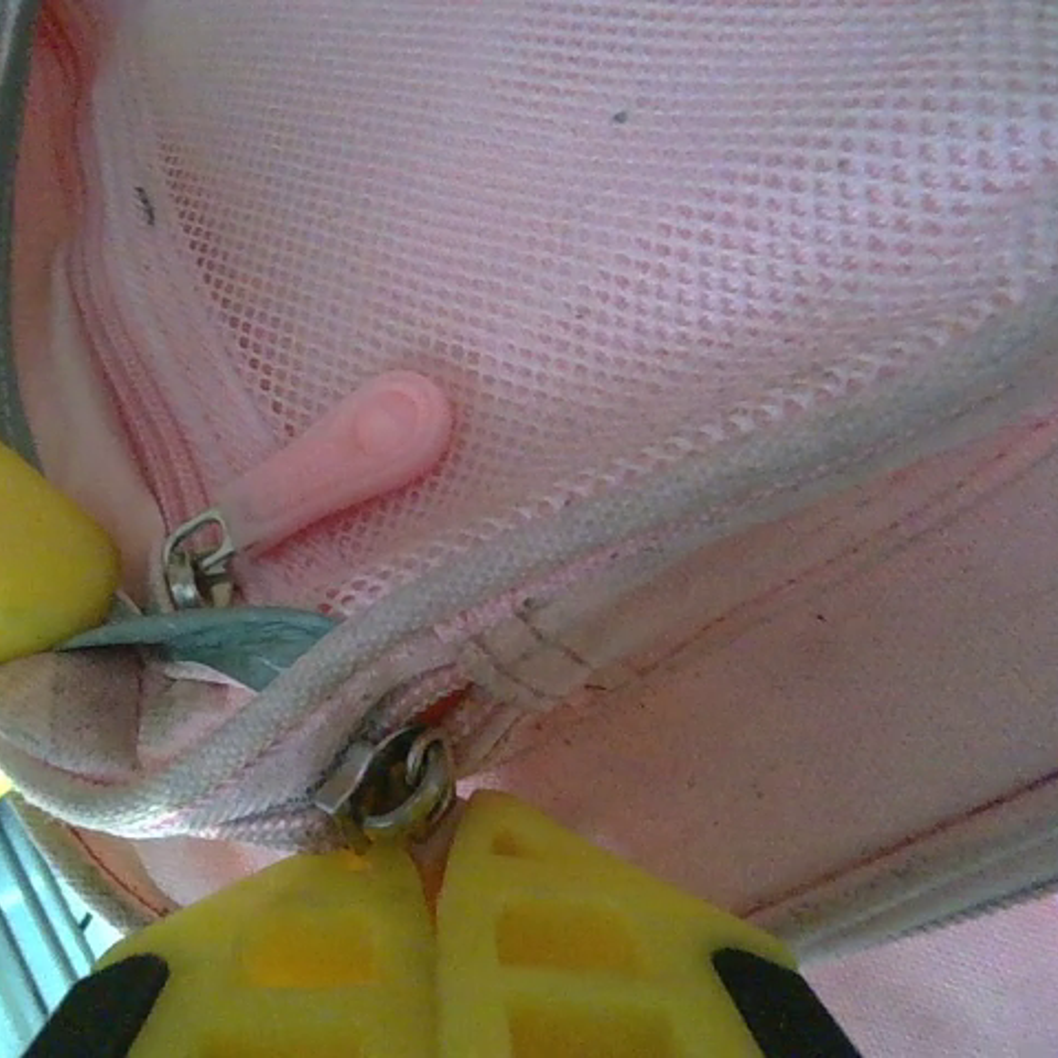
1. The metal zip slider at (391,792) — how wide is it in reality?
1.3 centimeters
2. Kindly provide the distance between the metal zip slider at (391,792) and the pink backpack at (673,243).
6.1 centimeters
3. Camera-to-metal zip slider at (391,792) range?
8.3 centimeters
